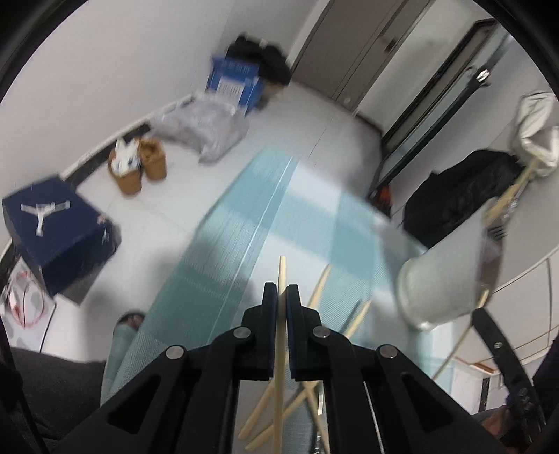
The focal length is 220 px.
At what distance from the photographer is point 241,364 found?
0.214ft

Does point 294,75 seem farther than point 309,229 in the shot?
Yes

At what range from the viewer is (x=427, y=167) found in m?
0.853

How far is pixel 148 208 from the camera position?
0.617 meters

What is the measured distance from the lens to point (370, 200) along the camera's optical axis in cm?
111.3

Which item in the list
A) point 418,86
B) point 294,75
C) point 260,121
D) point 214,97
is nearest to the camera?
point 214,97

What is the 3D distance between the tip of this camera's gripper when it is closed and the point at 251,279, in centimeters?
6.6

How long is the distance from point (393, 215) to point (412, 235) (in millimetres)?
474

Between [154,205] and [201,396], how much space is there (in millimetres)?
722

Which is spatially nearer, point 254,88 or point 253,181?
point 253,181

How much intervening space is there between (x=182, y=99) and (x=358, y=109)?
6.269ft

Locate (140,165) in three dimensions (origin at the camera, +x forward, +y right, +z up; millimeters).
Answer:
(580, -459, 244)

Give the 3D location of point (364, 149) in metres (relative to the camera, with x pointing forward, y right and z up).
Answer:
(1.554, 0.703, 0.724)

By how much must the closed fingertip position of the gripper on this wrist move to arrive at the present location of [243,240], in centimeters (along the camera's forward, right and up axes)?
(7.8, -3.4, 3.3)

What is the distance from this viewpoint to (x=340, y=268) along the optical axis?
0.785 ft

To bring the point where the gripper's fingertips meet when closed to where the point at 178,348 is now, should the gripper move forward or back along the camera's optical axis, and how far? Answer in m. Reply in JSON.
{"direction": "back", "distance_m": 0.065}

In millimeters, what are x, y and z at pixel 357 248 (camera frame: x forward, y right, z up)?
(267, 102, -13)

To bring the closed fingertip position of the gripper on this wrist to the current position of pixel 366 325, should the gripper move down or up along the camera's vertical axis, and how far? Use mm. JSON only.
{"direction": "down", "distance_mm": 63}

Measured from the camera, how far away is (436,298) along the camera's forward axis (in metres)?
0.194

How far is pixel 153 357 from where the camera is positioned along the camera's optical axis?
0.409ft

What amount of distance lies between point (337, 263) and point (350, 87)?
238.9 centimetres

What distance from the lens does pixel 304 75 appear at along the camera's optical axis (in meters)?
1.887

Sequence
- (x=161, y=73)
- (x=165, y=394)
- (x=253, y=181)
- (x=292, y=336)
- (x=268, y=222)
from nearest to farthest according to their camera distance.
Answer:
(x=165, y=394) → (x=292, y=336) → (x=268, y=222) → (x=253, y=181) → (x=161, y=73)

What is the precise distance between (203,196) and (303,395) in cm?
70.9

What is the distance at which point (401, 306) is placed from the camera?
240 millimetres

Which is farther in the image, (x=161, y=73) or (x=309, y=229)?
(x=161, y=73)

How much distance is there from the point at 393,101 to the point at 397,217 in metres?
1.686
